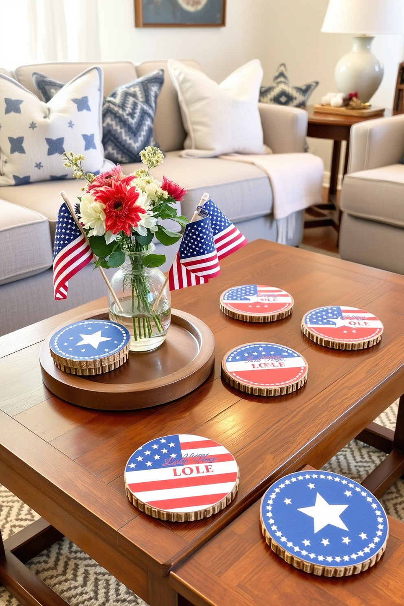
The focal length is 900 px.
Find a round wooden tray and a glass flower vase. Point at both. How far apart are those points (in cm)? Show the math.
Round wooden tray: pixel (140, 370), depth ≈ 166.8 cm
Glass flower vase: pixel (140, 301), depth ≈ 167.9 cm
Gap in the image plane ≈ 12.8 cm
Depth gap = 167.9 - 166.8 = 1.1 cm
Distance = √(gap in the image plane² + depth gap²) = √(12.8² + 1.1²) = 12.8 cm
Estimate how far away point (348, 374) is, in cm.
168.3
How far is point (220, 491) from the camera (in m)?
1.43
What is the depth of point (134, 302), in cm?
168.3
